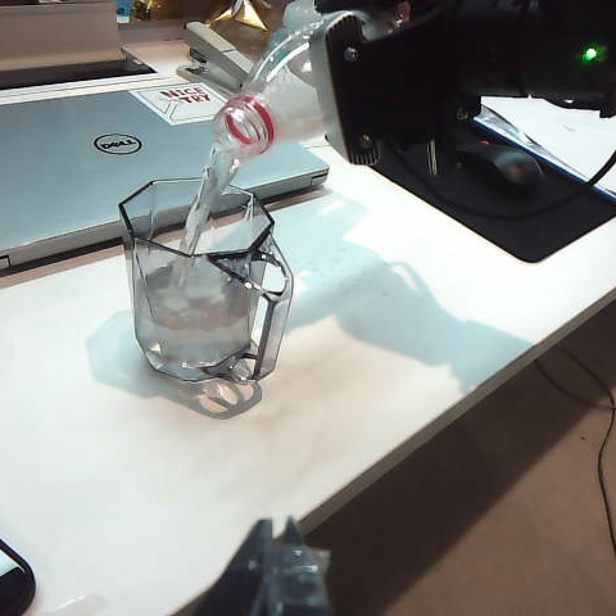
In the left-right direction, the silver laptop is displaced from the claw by 9.3 in left.
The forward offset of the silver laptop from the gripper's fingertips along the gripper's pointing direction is 14.9 in.
